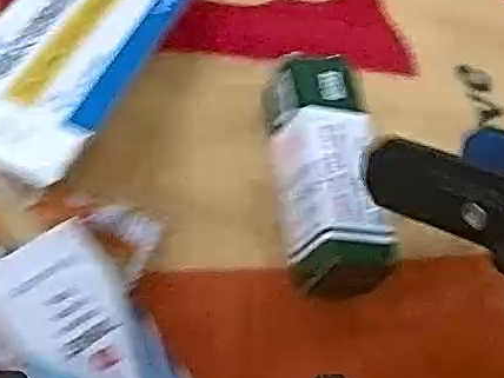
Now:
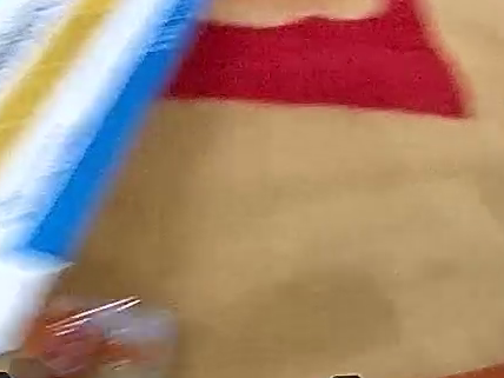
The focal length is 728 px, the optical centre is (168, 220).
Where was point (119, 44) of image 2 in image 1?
[131, 2]
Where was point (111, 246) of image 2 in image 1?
[118, 142]
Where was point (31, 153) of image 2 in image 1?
[69, 62]
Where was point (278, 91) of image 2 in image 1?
[255, 49]
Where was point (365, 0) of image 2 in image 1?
out of view
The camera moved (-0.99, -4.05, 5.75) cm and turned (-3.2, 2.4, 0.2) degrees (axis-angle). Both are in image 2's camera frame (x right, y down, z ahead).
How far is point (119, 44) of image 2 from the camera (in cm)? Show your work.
Match in image 1: (131, 2)
Lens distortion: too large to triangulate
Depth ≈ 15.3 cm
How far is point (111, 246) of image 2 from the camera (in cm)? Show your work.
Match in image 1: (118, 142)
Lens distortion: small
Corrected for the turn = (118, 142) rotated by (3.2, -2.4, -0.2) degrees = (86, 100)
Parallax in y = 100 − 246 = -146 px
Pixels from centre = 100 − 220 = -120 px
Depth = (focal length × move down − pixels from centre × move ahead) ÷ parallax = (728 × (-4.05) − (-120) × 5.75) ÷ (-146) = (-2948.4 − (-690)) ÷ (-146) = -2258.4 ÷ (-146) = 15.5 cm
